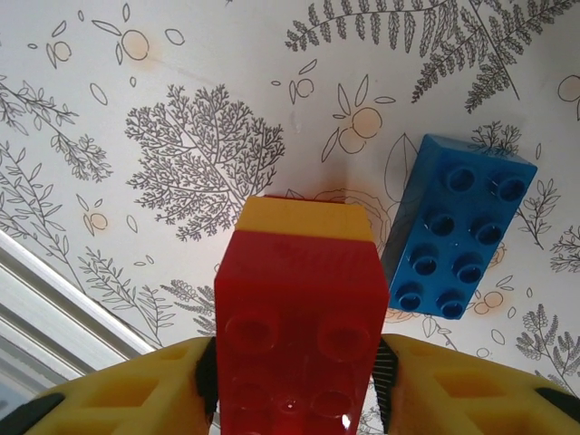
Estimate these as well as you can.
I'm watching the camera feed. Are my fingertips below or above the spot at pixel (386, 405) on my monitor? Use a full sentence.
The fingertips appear above the spot at pixel (386, 405) in the picture.
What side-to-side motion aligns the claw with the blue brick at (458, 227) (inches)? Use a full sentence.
The lateral offset of the blue brick at (458, 227) from the gripper fingertips is 2.1 in to the right.
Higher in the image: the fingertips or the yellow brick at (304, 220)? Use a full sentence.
The yellow brick at (304, 220) is higher in the image.
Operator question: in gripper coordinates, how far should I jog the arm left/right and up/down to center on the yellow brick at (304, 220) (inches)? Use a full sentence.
The sideways and vertical offset from the gripper's axis to the yellow brick at (304, 220) is 0.1 in to the right and 1.3 in up.
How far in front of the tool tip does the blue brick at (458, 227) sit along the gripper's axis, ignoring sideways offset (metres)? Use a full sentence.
The forward distance from the fingertips along the approach axis to the blue brick at (458, 227) is 0.035 m.
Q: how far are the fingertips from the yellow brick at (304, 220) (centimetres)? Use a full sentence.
The gap from the gripper tips to the yellow brick at (304, 220) is around 3.5 cm.
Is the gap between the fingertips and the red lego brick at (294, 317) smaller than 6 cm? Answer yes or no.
yes
